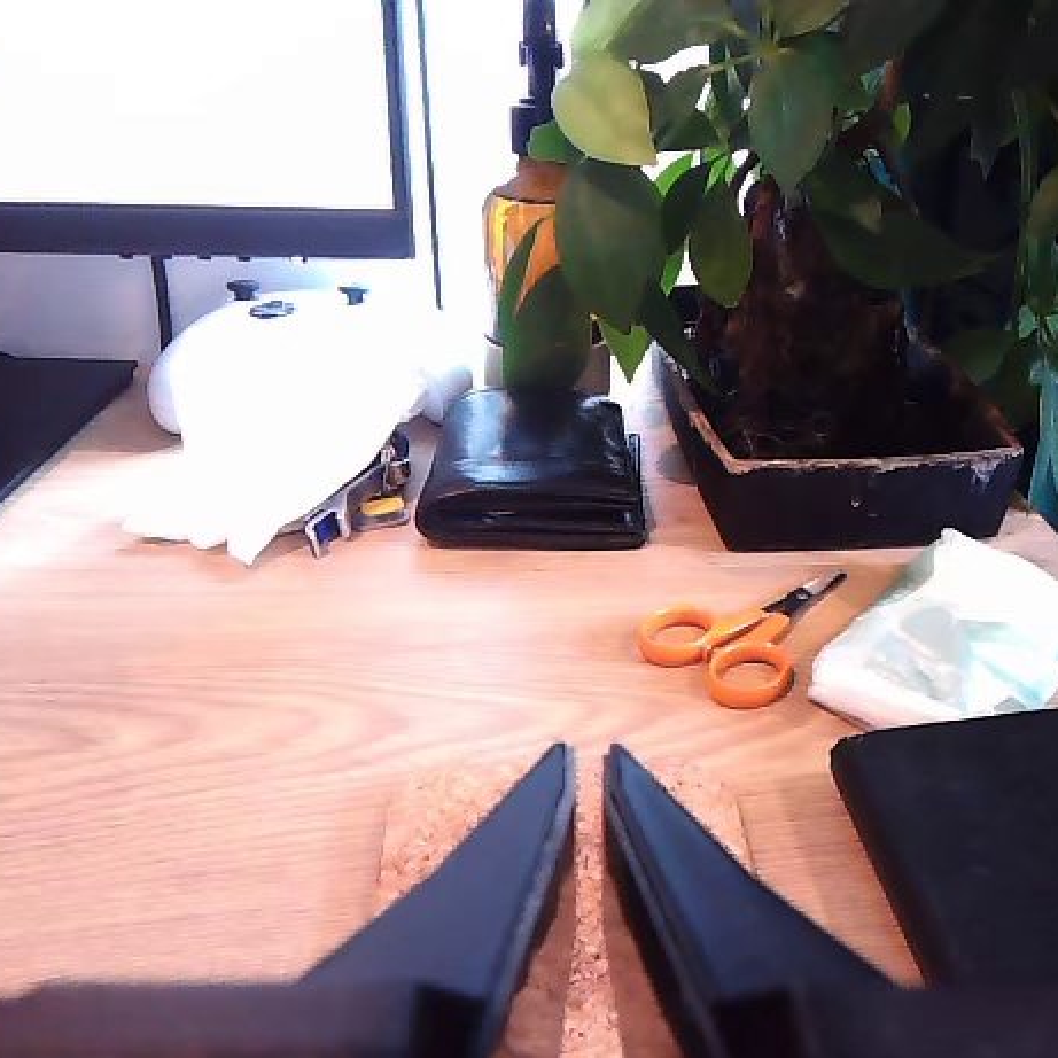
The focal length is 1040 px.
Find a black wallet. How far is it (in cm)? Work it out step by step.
Location: (538, 469)
Opposite edges: (432, 468), (639, 468)
Size in pixels = 639 - 432 = 207 px
Physical size: about 8.7 cm
Distance from the camera = focal length * physical size / size in pixels = 1040 * 8.7 / 207 = 43.7 cm
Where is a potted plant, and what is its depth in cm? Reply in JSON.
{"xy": [827, 425], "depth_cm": 47.2}
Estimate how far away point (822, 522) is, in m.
0.413
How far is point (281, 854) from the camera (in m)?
0.289
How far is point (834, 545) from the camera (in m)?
0.421
